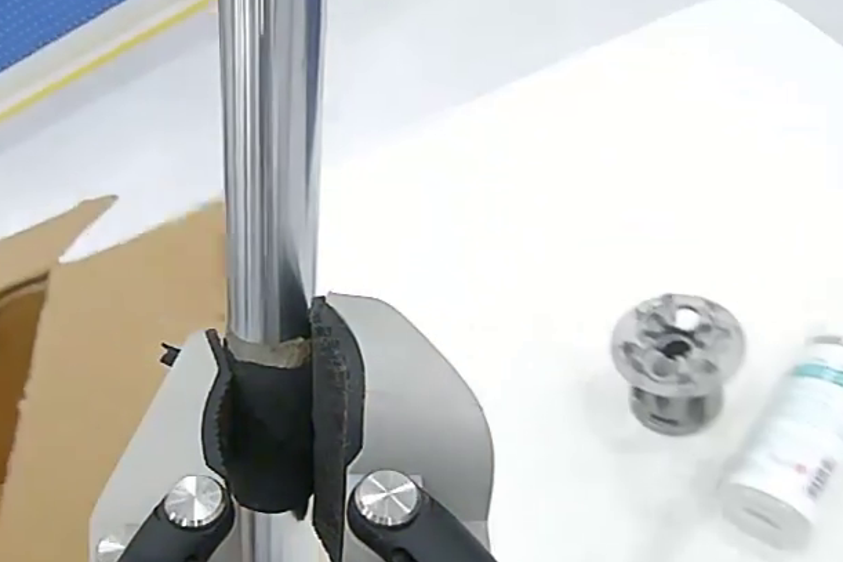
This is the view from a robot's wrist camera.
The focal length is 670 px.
The flanged metal hub measures 5.5 centimeters across.
Along the camera's viewing axis, the white bottle is 27.1 centimeters out.
Looking at the flanged metal hub and the polished metal rod, the camera sits closer to the polished metal rod.
